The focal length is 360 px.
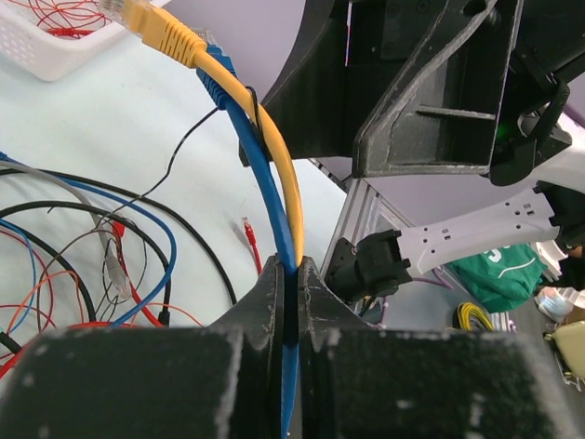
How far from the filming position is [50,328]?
1.182 feet

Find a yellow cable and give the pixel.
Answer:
(285,181)

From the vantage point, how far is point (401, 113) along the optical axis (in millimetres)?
126

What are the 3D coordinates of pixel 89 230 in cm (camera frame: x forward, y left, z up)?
(42.9, 24.0, -1.3)

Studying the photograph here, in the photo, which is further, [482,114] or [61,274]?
[61,274]

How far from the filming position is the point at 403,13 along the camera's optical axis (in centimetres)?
17.8

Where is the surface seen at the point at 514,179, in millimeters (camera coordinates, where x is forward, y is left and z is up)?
(279, -173, 31)

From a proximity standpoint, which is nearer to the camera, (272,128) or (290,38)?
(272,128)

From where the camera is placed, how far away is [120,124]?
525 mm

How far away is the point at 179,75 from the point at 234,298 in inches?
16.25

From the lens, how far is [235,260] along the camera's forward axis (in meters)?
0.534

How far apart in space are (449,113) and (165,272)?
1.320 ft

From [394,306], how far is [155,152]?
0.506 meters

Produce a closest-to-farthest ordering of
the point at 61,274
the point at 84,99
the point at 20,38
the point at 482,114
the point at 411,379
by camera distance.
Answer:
1. the point at 411,379
2. the point at 482,114
3. the point at 61,274
4. the point at 20,38
5. the point at 84,99

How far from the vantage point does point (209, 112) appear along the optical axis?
0.649 metres

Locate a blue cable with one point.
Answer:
(266, 173)

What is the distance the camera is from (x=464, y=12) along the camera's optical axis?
0.450 feet

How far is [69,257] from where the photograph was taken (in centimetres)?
40.1

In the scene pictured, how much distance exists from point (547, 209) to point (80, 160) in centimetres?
58.8
